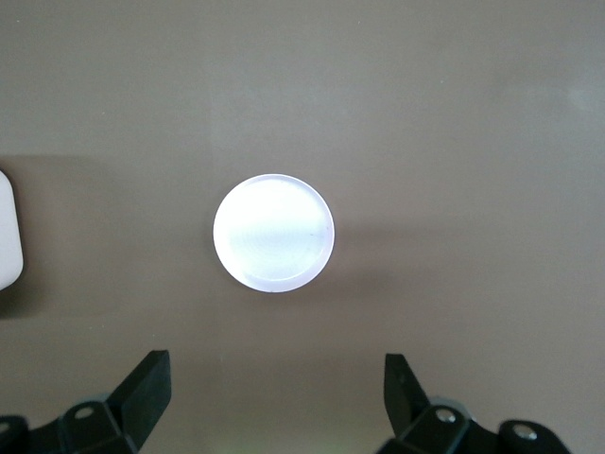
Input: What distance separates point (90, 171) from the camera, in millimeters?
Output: Approximately 557 millimeters.
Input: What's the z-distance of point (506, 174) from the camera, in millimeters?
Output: 572 millimeters, roughly.
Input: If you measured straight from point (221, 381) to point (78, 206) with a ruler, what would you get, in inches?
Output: Approximately 14.5 inches.
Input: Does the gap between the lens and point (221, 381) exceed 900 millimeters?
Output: no
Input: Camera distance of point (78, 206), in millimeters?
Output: The camera is 566 millimeters from point (78, 206).
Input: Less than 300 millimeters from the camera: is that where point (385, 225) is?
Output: no
